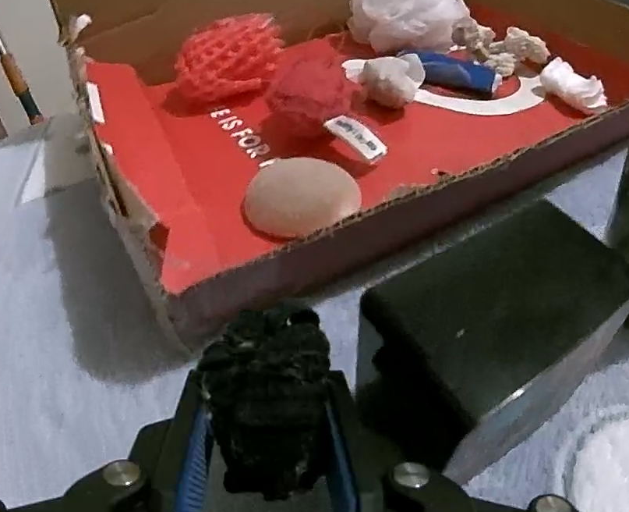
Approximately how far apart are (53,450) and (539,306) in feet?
0.527

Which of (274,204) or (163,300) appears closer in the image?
(163,300)

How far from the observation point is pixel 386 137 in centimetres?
26.1

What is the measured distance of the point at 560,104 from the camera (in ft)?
0.956

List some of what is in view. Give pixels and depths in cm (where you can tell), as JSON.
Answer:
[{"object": "black box", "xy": [489, 315], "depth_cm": 10.0}, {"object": "red-lined cardboard box", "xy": [185, 253]}, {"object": "red mesh puff", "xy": [229, 65]}, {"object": "black scrunchie", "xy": [267, 400], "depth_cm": 9.8}]

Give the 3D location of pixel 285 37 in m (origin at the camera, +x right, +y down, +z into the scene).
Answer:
(-0.022, -0.189, 0.384)

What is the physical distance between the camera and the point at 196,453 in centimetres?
9.0

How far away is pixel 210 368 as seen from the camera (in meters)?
0.105

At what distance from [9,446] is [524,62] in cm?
41.0

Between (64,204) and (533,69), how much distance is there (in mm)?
354

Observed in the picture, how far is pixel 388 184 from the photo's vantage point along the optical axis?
0.229 m

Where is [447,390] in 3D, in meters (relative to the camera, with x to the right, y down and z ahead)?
(0.026, 0.026, 0.089)

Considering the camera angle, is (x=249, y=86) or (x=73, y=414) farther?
(x=249, y=86)

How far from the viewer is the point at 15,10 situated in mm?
868

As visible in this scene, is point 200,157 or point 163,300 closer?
point 163,300

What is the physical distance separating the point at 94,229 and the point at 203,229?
0.239 ft

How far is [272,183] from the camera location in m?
0.221

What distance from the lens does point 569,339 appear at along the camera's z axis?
0.094 m
